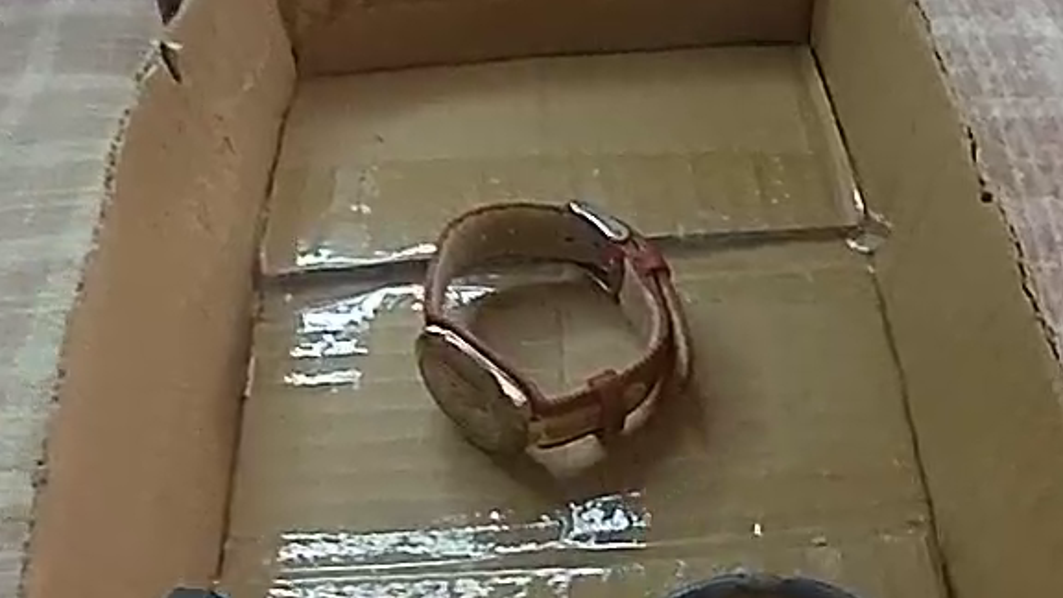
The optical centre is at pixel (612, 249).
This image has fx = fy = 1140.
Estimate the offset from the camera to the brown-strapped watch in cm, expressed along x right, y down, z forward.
(-2.8, 2.1, 23.4)
